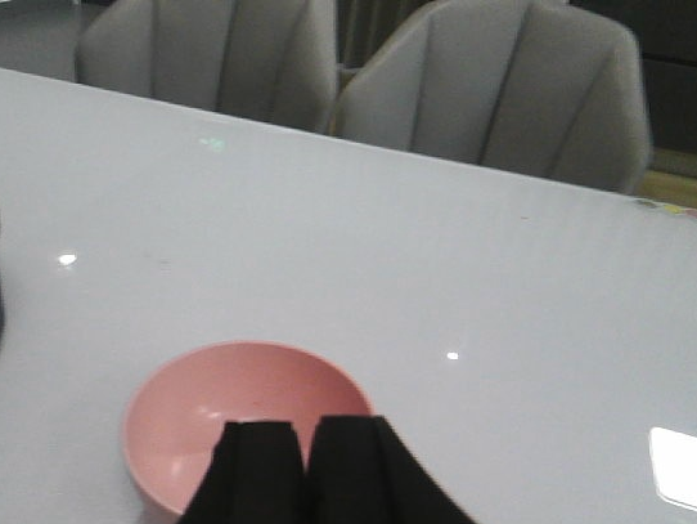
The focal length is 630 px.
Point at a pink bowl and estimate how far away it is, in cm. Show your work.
Position in the image: (238, 380)
Edge pixels: (126, 457), (337, 367)
Span in the image = sqrt((337 - 126)^2 + (457 - 367)^2) = 229 px
Physical span ≈ 13.1 cm
Depth = focal length * physical span / span in the image = 630 * 13.1 / 229 = 36.0 cm
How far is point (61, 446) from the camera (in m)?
0.385
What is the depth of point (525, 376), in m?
0.480
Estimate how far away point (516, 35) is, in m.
1.038
